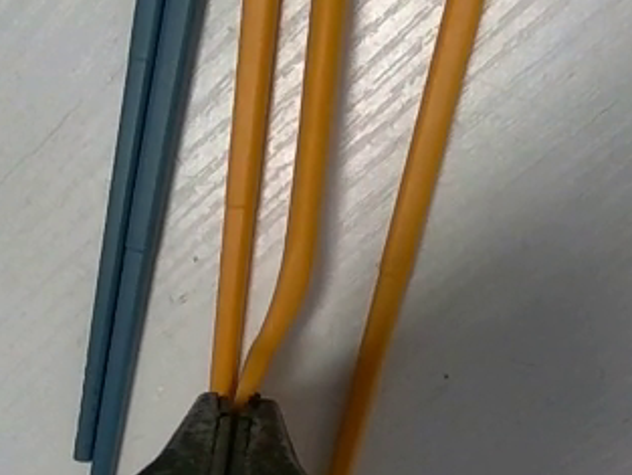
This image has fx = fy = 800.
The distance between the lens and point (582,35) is 6 inches.
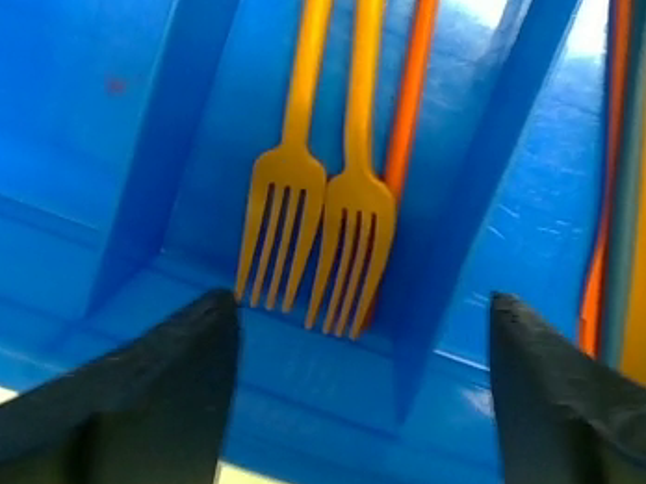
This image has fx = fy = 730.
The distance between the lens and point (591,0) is 8 inches.
